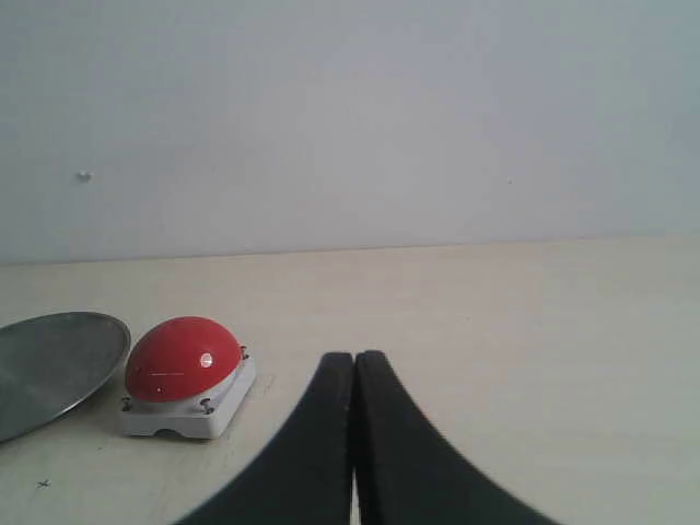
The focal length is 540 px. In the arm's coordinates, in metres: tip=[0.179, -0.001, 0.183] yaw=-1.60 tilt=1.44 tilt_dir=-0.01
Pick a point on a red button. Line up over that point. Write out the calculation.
Red button: pixel (184, 372)
Going straight down, the gripper lands: below the picture
Error right in the picture ≈ -0.142 m
Error up in the picture ≈ 0.226 m
Picture right, in the arm's axes = (cos(yaw), sin(yaw)) = (cos(-1.60), sin(-1.60)) = (-0.029, -1.000)
Picture up, in the arm's axes = (-sin(yaw), cos(yaw)) = (1.000, -0.029)
Move = error right × picture right + error up × picture up = -0.142 × (-0.029, -1.000) + 0.226 × (1.000, -0.029) = (0.230, 0.135) m
New position = tip + move = (0.179, -0.001) + (0.230, 0.135) = (0.409, 0.134) m
Length of the move = √(0.230² + 0.135²) = 0.267 m
Lined up before the move (within 0.02 m)? 0.267 ≥ 0.02, so no
